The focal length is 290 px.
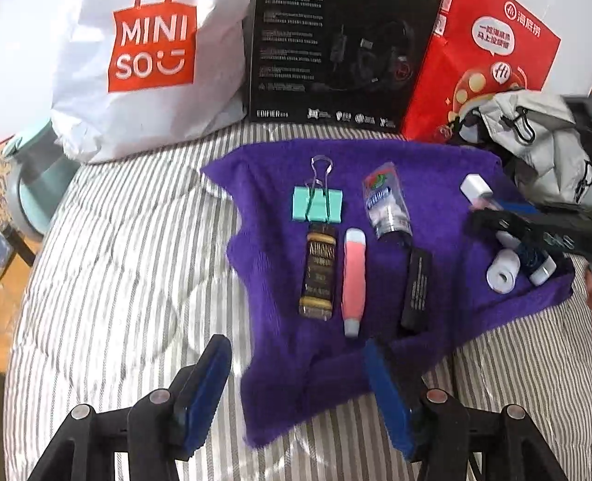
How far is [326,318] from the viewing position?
187mm

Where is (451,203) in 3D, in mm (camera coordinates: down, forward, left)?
(-46, 287, -176)

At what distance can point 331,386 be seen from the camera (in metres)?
0.14

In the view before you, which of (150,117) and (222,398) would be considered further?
(150,117)

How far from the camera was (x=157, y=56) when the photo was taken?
0.20 meters

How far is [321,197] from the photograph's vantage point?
0.787 ft

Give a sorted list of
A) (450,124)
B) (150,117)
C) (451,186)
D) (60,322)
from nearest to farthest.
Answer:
(60,322) → (150,117) → (451,186) → (450,124)

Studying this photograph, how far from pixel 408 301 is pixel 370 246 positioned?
6.0 centimetres

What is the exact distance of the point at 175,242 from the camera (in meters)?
0.23

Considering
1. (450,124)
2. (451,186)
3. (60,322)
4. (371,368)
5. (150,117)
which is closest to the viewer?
(371,368)

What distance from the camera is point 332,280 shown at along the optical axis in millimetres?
200

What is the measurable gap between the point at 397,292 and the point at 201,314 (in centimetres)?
14.9

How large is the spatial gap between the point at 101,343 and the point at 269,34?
33.9 centimetres

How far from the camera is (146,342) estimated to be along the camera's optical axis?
0.561ft

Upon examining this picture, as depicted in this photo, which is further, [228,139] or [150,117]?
[228,139]

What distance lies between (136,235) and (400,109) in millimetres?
355

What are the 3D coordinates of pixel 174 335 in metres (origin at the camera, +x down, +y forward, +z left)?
(0.064, 0.178, 0.086)

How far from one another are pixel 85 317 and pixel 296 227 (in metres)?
0.19

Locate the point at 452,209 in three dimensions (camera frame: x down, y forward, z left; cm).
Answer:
(-3.8, 28.1, -17.2)

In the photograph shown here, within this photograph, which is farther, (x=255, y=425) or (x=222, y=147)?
(x=222, y=147)

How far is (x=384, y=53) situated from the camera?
28.0 cm

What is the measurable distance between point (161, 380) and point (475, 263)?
28.4 cm

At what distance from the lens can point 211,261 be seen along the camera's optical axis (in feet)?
0.72
